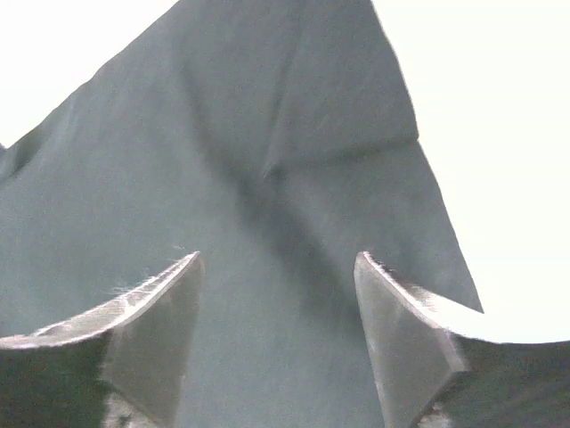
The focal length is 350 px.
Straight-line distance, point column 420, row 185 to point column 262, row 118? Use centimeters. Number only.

10.4

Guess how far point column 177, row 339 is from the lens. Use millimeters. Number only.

109

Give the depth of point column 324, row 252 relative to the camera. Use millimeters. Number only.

228

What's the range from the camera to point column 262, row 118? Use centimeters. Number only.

22.0

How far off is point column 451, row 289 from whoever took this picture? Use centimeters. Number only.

20.6

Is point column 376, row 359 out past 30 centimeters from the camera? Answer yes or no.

no

